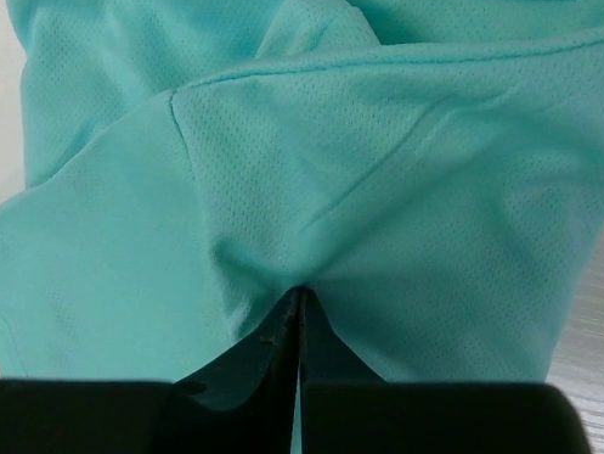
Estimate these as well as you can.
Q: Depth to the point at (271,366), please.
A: 8.6 centimeters
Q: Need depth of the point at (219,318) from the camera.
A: 15.3 centimeters
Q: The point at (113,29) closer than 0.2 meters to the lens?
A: yes
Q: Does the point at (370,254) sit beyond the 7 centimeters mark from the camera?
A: yes
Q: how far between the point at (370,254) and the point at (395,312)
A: 1.8 centimeters
